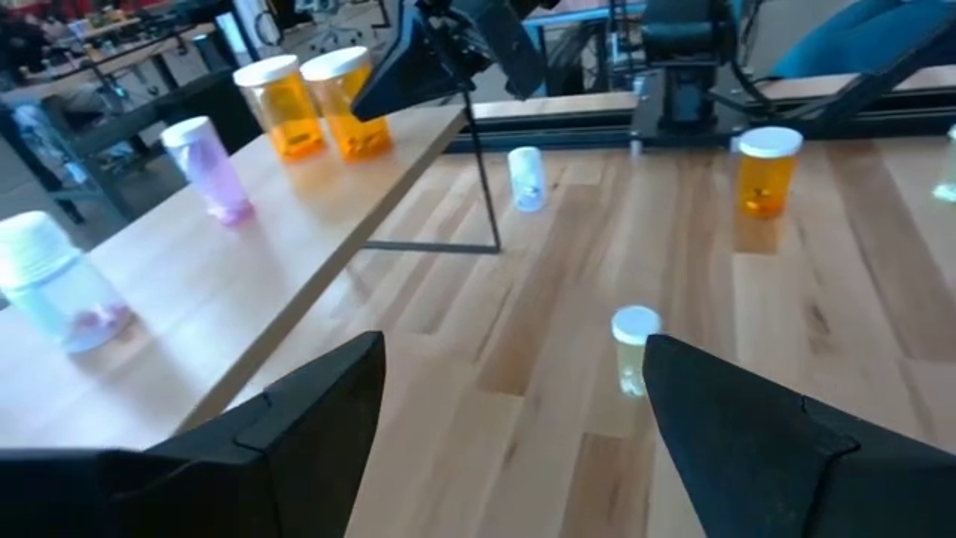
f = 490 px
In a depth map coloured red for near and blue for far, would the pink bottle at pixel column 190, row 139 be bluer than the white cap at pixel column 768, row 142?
no

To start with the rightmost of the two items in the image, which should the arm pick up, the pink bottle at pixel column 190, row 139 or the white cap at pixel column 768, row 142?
the white cap

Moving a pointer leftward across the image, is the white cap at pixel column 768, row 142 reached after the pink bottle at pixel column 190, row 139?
no

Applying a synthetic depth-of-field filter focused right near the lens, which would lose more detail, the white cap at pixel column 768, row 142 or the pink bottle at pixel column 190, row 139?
the white cap

